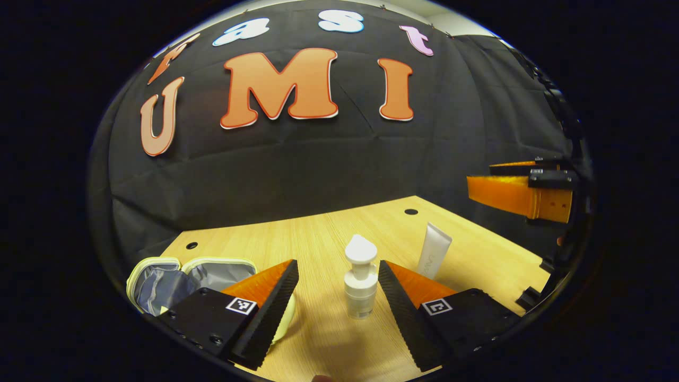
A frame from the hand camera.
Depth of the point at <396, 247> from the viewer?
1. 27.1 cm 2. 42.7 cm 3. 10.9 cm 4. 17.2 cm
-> 2.
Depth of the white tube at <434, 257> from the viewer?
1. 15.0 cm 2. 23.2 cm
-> 2.
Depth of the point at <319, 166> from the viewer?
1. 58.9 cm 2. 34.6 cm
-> 1.
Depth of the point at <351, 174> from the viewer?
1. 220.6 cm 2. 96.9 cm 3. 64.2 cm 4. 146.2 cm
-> 3.
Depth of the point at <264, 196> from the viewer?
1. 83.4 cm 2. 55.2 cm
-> 2.
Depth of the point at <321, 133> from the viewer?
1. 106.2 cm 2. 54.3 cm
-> 2.
